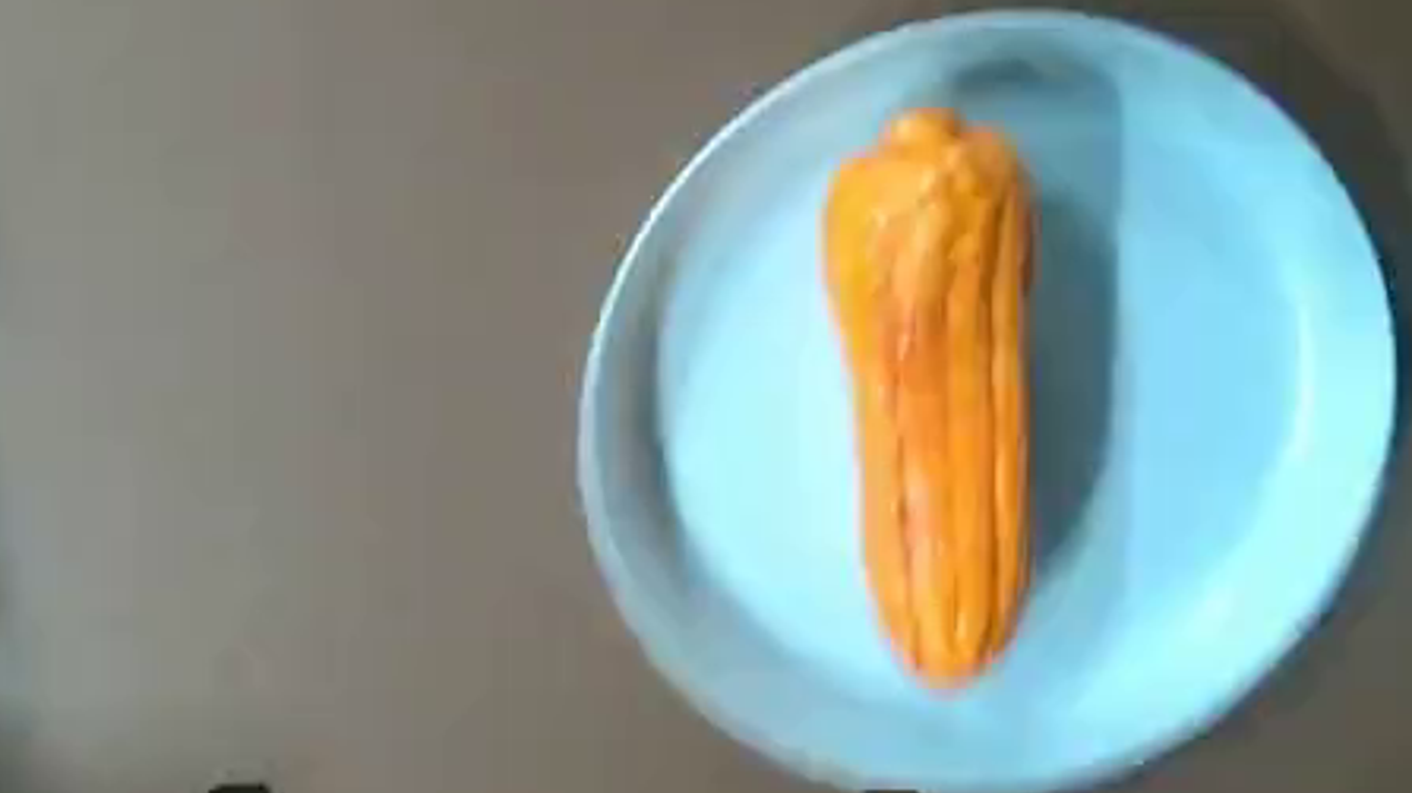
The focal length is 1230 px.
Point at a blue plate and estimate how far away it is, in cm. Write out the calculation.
Position in the image: (1211, 304)
Edge pixels: (693, 702), (1280, 115)
Size in the image = √((1280 - 693)² + (702 - 115)²) = 830 px
Real size ≈ 19.0 cm
Distance from the camera = focal length × real size / size in the image = 1230 × 19.0 / 830 = 28.2 cm
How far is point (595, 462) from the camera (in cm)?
28.8
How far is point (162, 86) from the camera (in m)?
0.274
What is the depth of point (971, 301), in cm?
24.5
